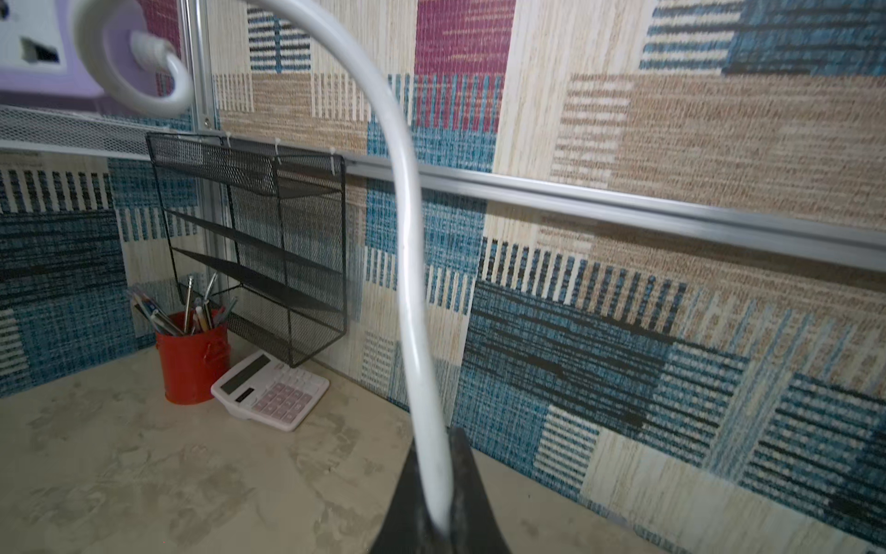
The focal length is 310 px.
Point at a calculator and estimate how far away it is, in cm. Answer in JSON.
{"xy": [266, 391], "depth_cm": 51.9}
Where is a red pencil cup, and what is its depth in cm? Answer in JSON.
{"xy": [195, 356], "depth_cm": 48.4}
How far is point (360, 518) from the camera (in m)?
0.38
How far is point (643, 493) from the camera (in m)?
0.41
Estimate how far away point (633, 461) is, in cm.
41.1
